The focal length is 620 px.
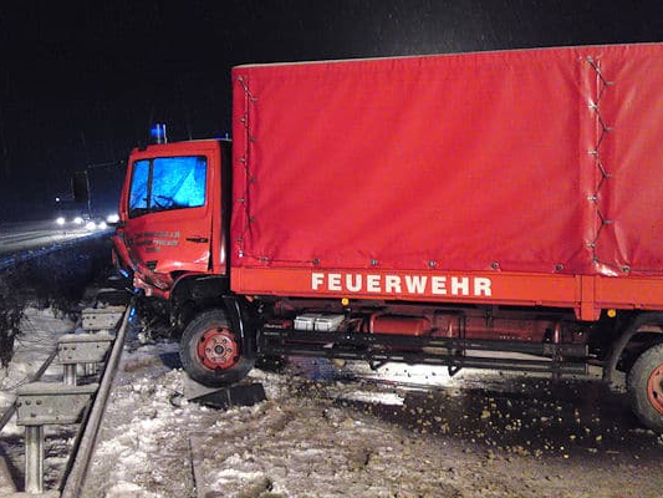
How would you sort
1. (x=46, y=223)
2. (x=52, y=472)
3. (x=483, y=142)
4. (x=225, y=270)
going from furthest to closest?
1. (x=46, y=223)
2. (x=225, y=270)
3. (x=483, y=142)
4. (x=52, y=472)

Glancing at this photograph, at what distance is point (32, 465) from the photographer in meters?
4.33

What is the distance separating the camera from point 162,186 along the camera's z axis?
7.38 m

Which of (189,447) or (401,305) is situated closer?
(189,447)

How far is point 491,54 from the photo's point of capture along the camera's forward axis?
5.87m

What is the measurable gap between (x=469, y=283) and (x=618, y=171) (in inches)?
65.8

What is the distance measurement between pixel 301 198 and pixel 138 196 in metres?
2.37

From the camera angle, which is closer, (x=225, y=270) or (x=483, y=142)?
(x=483, y=142)

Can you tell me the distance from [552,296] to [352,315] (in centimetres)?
219

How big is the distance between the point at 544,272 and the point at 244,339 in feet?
10.7

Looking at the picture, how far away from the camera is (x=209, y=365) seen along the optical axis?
7.24 metres

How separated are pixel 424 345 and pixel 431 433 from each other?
988mm

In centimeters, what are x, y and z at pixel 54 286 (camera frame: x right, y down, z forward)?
(-599, 82, 1325)

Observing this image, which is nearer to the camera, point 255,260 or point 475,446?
point 475,446

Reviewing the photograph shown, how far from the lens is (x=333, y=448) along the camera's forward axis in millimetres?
5353

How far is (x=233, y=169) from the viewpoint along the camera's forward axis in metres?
6.65

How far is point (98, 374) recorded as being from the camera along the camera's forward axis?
26.1 feet

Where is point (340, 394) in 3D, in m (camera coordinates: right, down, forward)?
(0.10, 1.63, 6.97)

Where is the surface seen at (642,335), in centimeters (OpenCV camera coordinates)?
(302, 84, 608)

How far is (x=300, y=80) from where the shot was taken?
6.33 m

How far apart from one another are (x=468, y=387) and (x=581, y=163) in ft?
9.52

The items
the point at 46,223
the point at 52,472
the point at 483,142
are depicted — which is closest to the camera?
the point at 52,472

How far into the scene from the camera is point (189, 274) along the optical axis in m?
7.17
